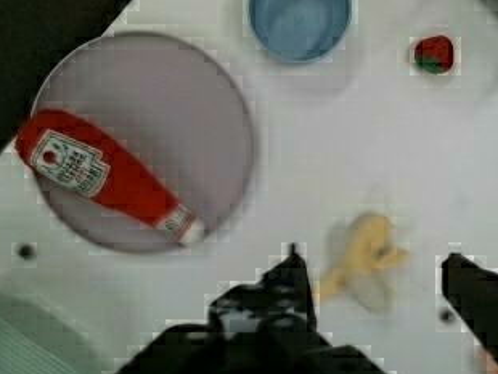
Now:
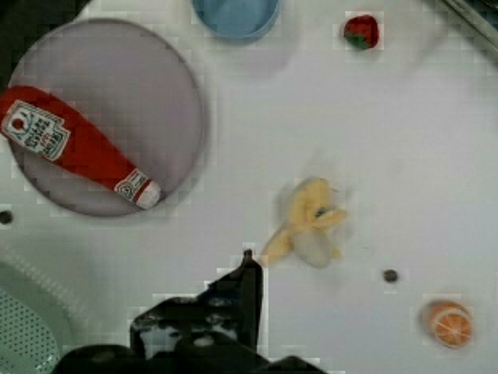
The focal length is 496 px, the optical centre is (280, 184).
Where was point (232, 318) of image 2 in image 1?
on the gripper
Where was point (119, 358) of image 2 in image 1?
on the gripper
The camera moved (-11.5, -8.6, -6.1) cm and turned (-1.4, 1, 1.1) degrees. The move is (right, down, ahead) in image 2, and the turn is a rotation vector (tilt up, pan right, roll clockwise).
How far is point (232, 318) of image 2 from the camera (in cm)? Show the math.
Same point in image 1: it moves with the camera, so can't triangulate
Estimated depth ≈ 11.5 cm
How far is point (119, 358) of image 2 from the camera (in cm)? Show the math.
Same point in image 1: it moves with the camera, so can't triangulate
Estimated depth ≈ 9.6 cm
